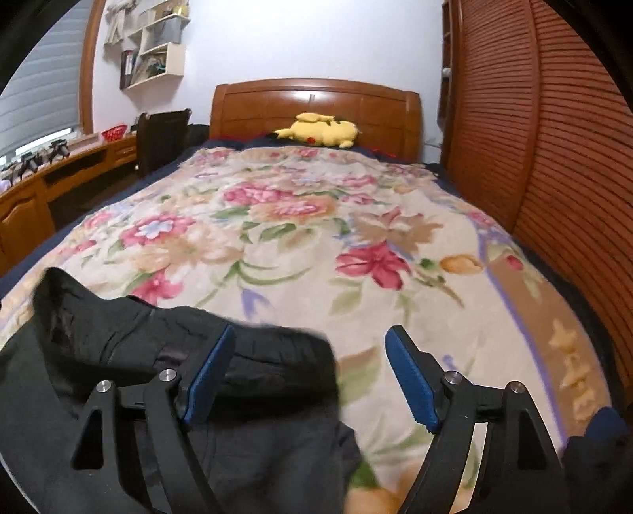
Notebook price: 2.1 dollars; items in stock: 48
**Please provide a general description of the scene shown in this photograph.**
The photograph shows a bedroom with a large bed covered by a floral blanket, with a yellow toy resting near the wooden headboard. A wooden desk and a window with a blind are on the left, and reddish-brown slatted panels line the right side. Black gripper fingers with blue pads extend into the foreground.

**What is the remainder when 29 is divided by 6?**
The remainder is 5.

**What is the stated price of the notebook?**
2.1 dollars

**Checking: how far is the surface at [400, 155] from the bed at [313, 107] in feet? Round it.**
2

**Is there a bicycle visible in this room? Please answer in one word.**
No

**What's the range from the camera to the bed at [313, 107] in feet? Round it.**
4

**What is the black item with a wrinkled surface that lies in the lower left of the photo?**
It appears to be a piece of black fabric, possibly a garment.

